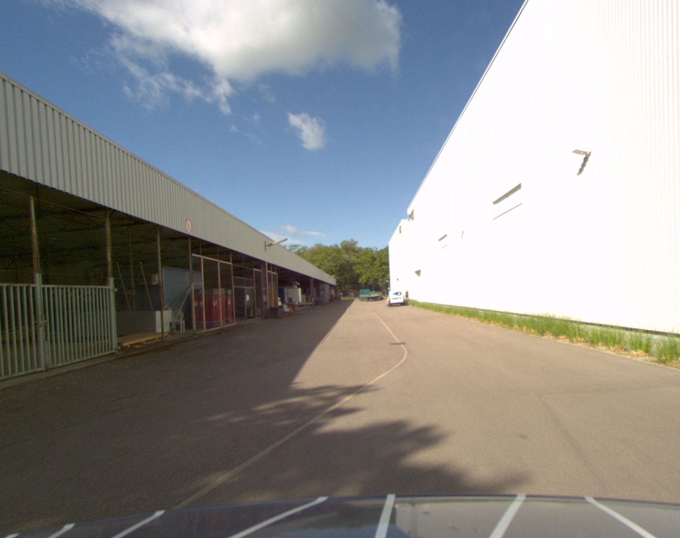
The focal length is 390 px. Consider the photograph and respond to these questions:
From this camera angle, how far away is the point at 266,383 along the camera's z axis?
305 inches

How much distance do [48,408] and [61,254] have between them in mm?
22504

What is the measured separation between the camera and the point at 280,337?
15.9 m

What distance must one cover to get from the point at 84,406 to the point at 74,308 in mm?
4007

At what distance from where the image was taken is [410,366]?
891 centimetres

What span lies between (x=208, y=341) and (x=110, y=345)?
13.2ft

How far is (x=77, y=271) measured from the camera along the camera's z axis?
31285 millimetres

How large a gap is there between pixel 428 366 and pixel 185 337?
11.0 meters

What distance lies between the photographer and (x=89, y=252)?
87.8ft

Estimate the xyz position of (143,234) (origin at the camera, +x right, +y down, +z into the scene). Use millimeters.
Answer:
(-10285, -1749, 22690)

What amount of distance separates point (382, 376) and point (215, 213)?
12924 mm

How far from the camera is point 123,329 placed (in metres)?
14.5

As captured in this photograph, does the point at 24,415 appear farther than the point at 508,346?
No

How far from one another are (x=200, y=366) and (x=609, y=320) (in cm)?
1219

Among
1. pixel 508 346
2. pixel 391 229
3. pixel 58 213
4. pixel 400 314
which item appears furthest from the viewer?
pixel 391 229

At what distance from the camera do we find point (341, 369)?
896 centimetres

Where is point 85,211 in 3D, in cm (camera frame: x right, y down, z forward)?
(-952, -208, 1654)

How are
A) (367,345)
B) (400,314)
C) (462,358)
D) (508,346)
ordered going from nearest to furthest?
(462,358), (508,346), (367,345), (400,314)

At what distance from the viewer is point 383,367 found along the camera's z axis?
29.1 feet

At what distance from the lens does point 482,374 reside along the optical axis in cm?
731

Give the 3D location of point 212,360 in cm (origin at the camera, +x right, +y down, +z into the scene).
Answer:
(-332, 248, 1076)

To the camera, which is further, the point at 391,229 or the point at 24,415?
the point at 391,229

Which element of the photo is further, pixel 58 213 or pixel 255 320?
pixel 255 320
